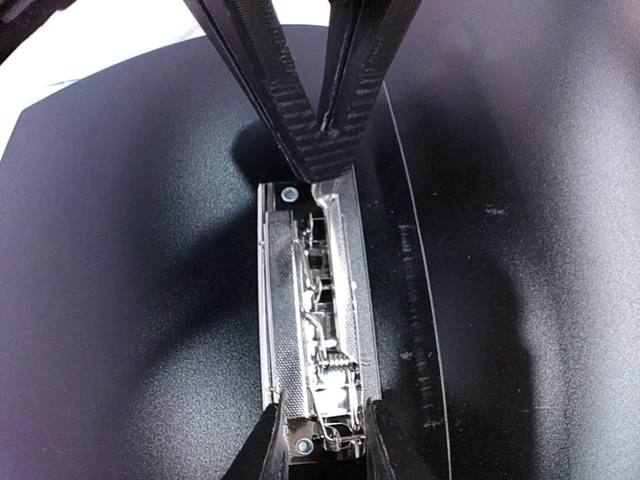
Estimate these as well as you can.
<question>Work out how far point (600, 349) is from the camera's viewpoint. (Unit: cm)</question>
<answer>~9.2 centimeters</answer>
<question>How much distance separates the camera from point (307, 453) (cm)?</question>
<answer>~9.4 centimeters</answer>
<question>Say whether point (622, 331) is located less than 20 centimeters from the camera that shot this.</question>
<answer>Yes</answer>
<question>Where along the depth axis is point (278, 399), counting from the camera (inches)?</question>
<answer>~4.0 inches</answer>
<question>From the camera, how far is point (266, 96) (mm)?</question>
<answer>~82 millimeters</answer>
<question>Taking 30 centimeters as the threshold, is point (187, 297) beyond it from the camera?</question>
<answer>No</answer>
